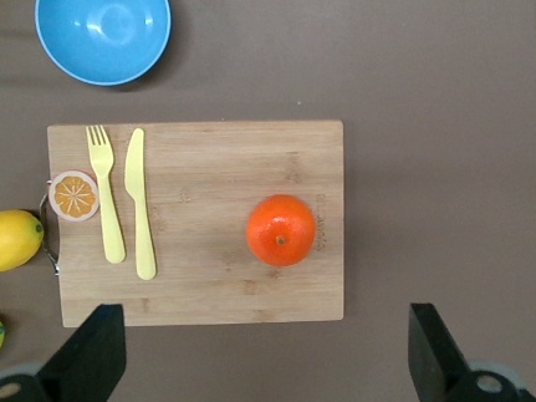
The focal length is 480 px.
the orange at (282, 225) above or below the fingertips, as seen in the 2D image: above
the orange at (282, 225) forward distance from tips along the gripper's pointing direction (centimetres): 32.8
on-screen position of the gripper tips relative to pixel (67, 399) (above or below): above
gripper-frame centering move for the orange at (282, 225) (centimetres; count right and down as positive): -0.7, 6.3
